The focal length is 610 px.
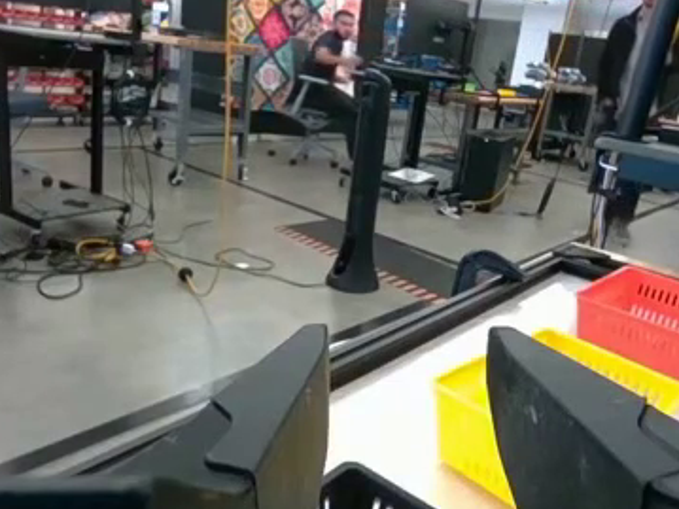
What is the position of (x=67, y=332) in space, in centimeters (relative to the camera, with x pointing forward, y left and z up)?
(224.1, 98.4, -28.1)

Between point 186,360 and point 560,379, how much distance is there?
7.109ft

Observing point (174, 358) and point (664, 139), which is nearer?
point (664, 139)

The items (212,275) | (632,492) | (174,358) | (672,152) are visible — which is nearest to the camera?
(632,492)

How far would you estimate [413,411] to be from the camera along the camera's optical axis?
438 mm

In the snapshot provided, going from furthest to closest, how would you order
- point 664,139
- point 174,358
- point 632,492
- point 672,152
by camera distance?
point 174,358 → point 664,139 → point 672,152 → point 632,492

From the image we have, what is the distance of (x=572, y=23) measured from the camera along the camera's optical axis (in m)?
5.035

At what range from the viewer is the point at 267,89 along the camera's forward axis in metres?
5.155

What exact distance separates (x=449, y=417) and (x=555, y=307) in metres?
0.351

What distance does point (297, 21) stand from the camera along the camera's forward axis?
16.609ft

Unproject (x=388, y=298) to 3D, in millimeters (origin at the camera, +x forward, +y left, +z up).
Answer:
(2862, -231, -202)

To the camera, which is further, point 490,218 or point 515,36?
point 515,36

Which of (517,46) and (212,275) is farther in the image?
(517,46)

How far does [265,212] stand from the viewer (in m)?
3.930

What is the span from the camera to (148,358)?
213.3 cm

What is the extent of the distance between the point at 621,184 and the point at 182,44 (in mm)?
3089

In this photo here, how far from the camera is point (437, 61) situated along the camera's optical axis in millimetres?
4518

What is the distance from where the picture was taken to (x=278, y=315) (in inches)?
101.54

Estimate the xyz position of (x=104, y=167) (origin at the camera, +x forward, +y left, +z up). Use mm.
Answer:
(4145, 1573, 585)

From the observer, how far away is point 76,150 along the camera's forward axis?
4.335 m

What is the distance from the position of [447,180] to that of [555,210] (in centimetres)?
91.6

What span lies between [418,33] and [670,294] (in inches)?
161.57

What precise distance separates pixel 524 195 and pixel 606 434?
5.312 metres
